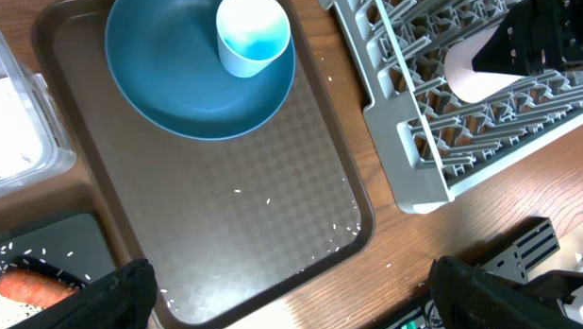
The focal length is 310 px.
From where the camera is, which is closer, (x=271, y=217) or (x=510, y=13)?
(x=510, y=13)

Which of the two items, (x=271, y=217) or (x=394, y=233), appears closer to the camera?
(x=271, y=217)

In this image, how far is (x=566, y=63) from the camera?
249 mm

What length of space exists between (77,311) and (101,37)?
0.377 m

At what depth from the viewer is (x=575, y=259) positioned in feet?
1.870

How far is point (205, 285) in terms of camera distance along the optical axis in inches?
14.33

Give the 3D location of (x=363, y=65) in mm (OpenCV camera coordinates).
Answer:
(96, -132, 410)

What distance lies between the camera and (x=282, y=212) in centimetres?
39.9

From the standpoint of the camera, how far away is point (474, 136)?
19.16 inches

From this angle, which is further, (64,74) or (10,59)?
(64,74)

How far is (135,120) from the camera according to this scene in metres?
0.353

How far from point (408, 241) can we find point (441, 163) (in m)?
0.151

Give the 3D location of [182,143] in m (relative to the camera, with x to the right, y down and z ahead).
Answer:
(-0.131, -0.025, 0.367)

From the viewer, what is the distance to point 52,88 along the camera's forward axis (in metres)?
0.321

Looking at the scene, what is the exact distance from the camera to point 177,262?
1.169 ft

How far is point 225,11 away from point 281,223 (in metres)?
0.254

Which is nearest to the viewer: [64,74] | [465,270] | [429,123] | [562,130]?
[465,270]

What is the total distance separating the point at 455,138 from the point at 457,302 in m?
0.455

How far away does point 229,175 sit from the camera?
1.252ft

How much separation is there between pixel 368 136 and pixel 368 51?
119mm

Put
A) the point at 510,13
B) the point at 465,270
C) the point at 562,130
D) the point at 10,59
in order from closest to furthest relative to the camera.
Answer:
the point at 465,270 < the point at 10,59 < the point at 510,13 < the point at 562,130

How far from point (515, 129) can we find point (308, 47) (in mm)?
345

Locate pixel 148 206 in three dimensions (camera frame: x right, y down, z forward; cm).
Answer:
(-16.4, 4.8, 35.1)
